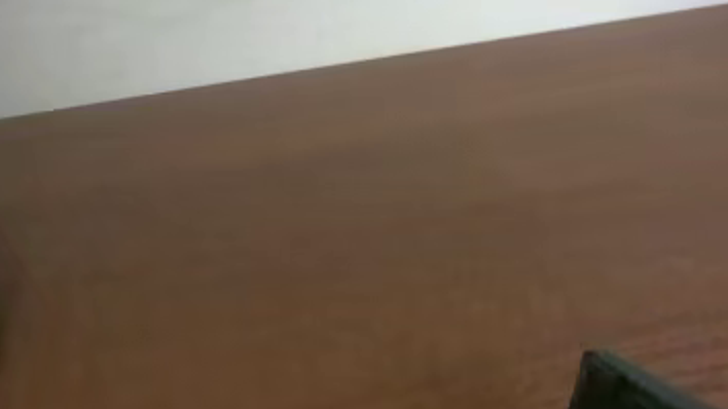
Which lies at the greater depth: point (550, 173) or point (626, 329)?
point (550, 173)
Which lies at the greater depth: point (118, 77) or point (21, 294)?
point (118, 77)
Point (38, 282) is how far from the camera?
37.5cm
How far is point (702, 307) located from point (118, 77)?
47.4cm
Check: point (632, 292) nearer than 20cm to camera?
no
Distance of point (702, 307) from the lens?
36.2cm
